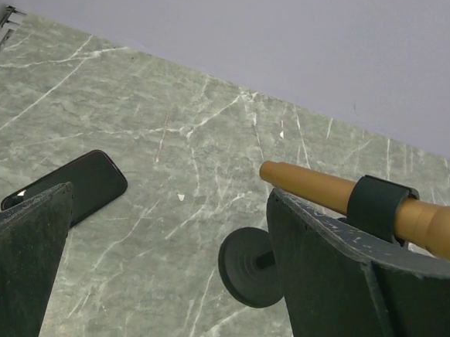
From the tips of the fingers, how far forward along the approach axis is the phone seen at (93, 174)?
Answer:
7.3 in
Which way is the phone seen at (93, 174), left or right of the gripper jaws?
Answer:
left
